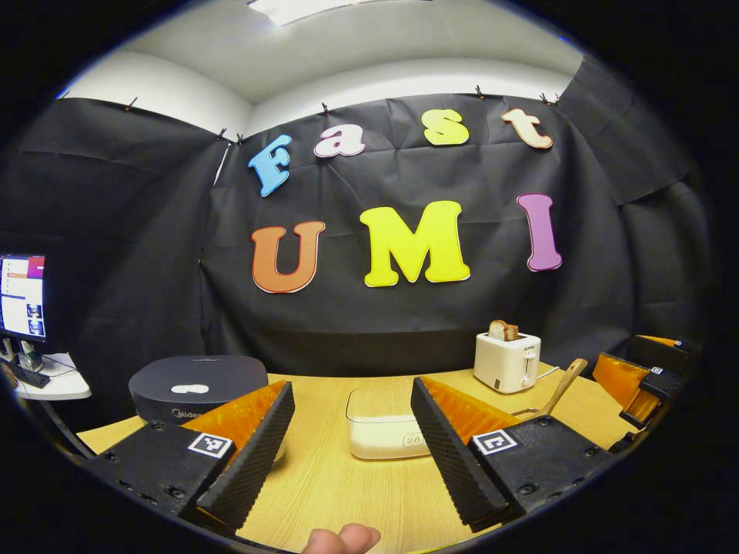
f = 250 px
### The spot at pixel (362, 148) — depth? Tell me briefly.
I'd say 0.85 meters.

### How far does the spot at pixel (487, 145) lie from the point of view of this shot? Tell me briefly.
Looks like 0.71 meters.

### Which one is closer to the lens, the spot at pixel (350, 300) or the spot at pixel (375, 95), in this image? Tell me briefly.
the spot at pixel (350, 300)

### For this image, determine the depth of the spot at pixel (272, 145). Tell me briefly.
Roughly 0.98 meters.

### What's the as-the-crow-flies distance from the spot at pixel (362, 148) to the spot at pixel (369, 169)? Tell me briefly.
Looks like 0.13 meters.

